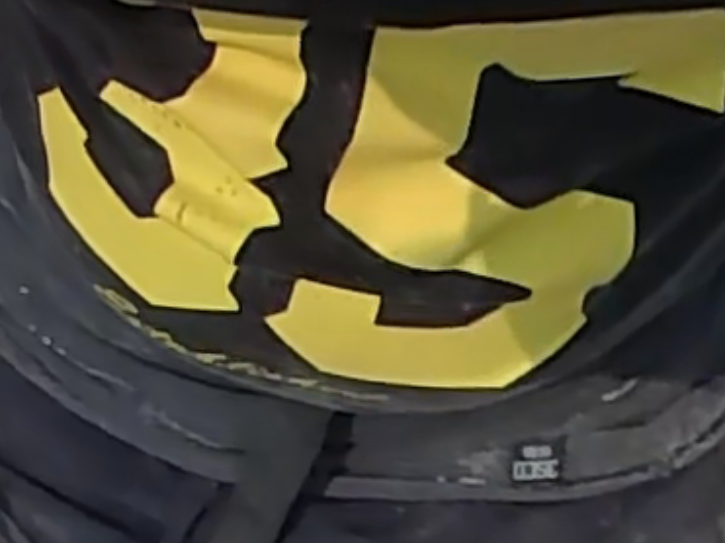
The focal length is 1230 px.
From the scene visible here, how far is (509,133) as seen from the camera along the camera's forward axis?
0.312 metres

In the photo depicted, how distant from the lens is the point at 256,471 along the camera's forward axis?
1.482ft

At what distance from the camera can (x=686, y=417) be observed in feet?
1.526

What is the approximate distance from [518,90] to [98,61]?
0.369 feet

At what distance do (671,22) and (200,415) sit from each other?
24.3 centimetres

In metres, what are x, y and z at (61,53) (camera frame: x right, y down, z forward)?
(-0.087, -0.063, 0.352)

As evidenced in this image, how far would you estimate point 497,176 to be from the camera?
31.7 centimetres

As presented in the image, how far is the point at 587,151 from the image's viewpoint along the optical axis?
316 millimetres

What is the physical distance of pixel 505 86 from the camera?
0.306 metres

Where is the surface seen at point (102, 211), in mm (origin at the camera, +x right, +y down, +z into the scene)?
(-79, -18, 370)

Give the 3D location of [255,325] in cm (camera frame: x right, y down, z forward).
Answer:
(-3.2, 1.6, 36.1)

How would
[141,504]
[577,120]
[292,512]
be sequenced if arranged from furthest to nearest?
[141,504] > [292,512] > [577,120]

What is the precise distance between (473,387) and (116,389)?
162 millimetres

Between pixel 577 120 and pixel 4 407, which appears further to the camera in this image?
pixel 4 407

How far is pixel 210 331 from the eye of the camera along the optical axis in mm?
374

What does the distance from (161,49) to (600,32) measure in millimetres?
108

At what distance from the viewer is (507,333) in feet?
1.193

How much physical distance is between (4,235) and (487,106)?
24.5cm

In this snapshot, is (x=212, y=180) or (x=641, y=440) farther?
(x=641, y=440)

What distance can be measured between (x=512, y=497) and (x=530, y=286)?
147 mm

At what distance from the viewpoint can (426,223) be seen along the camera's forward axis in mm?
321

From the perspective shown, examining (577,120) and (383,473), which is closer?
(577,120)

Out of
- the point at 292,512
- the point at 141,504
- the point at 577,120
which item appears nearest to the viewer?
the point at 577,120
